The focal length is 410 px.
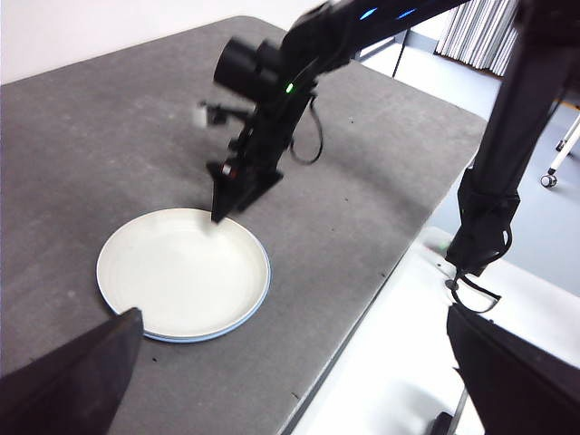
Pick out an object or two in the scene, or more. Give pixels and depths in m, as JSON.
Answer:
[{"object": "black arm column", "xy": [494, 181], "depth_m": 0.537}, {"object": "white plate", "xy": [182, 273], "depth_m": 0.538}]

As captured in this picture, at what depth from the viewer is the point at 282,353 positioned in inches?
19.05

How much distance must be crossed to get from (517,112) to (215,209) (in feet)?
1.309

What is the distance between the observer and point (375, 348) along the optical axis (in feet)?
1.669

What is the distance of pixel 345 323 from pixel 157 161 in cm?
41.2

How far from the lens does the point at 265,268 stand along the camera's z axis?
0.552 metres

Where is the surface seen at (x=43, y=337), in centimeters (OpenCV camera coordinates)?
(-27.5, 13.1, 45.0)

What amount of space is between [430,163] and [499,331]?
30.30 inches

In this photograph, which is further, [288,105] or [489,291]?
[489,291]

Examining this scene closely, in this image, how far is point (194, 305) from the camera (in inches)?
19.91

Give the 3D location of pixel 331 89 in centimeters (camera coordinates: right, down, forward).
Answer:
(8.2, -30.8, 98.6)

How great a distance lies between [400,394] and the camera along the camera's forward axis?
0.470 metres

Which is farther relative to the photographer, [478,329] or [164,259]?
[164,259]

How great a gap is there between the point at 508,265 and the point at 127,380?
65.0cm

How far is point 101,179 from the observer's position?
0.640 meters

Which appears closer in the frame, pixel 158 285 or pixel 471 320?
pixel 471 320

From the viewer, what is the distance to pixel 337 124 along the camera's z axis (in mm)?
877

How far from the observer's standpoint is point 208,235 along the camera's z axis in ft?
1.928
